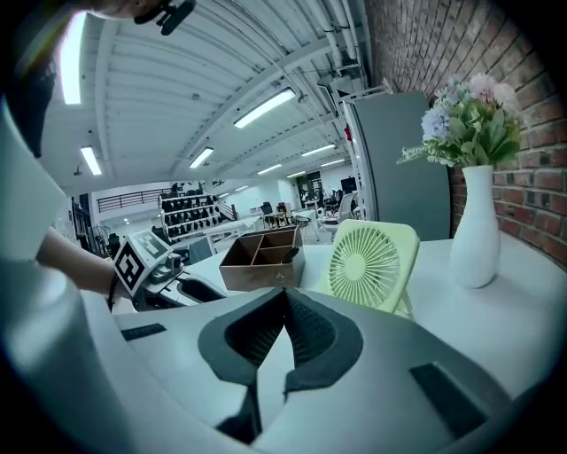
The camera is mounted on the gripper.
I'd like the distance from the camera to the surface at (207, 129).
6.9 ft.
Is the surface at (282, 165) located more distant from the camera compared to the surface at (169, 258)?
Yes.
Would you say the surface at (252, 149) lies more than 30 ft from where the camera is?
No.
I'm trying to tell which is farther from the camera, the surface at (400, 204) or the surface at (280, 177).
The surface at (280, 177).
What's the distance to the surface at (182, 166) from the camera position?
10.6 ft.
